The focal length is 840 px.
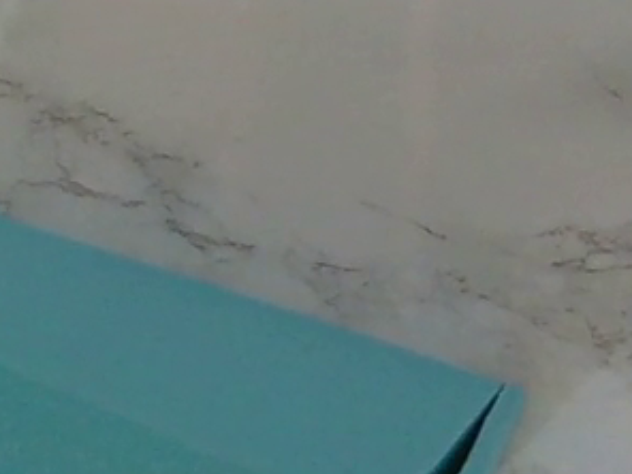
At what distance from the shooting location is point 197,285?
24.0 centimetres

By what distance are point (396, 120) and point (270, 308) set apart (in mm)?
61

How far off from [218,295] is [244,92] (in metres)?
0.060

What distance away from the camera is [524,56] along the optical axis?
8.93 inches

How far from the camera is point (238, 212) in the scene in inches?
9.74

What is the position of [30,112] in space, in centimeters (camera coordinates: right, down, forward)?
(-9.4, -4.1, 27.1)

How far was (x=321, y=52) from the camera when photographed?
0.243 metres

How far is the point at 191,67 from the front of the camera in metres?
0.254

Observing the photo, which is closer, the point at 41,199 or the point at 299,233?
the point at 299,233

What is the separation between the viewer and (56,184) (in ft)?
0.875

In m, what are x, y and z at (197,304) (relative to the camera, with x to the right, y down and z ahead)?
(-0.030, 0.017, 0.208)

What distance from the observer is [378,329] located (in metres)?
0.233

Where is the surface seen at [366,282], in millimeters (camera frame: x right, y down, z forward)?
(13, 13, 235)

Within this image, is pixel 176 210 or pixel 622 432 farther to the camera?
pixel 176 210

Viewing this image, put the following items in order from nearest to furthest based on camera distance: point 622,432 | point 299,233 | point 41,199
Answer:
point 622,432 < point 299,233 < point 41,199

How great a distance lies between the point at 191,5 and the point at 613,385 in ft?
0.519

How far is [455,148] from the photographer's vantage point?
9.07 inches

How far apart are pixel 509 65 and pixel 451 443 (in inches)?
4.50

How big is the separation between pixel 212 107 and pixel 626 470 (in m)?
0.149

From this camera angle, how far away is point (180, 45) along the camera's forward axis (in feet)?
0.840

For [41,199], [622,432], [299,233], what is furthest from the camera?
[41,199]

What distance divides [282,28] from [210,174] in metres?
0.046

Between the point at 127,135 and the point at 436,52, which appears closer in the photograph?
the point at 436,52
